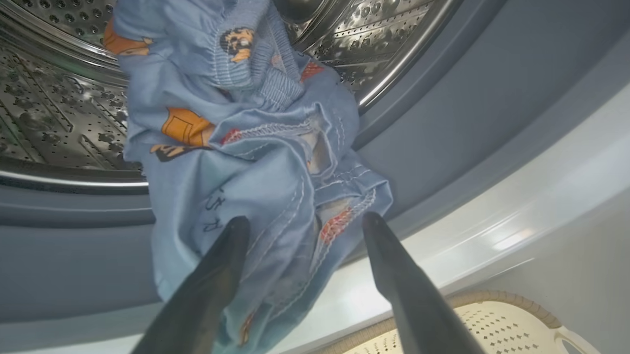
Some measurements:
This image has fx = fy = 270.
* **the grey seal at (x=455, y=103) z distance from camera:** 123mm
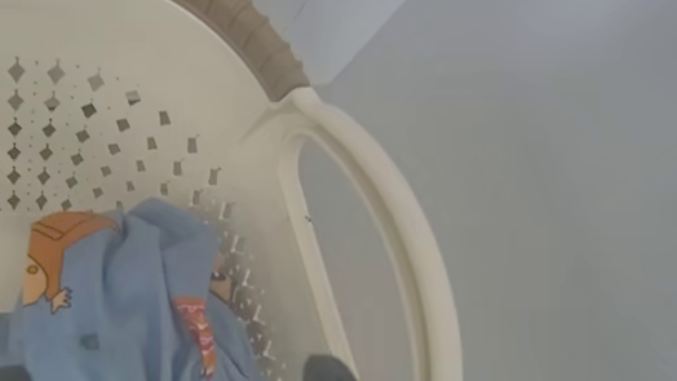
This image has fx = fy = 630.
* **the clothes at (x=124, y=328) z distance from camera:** 172mm
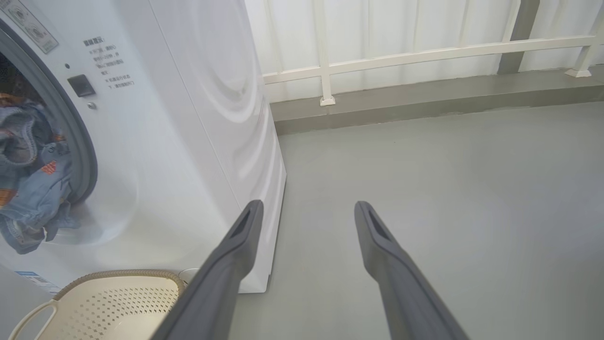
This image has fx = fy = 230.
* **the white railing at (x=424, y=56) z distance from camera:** 1032mm
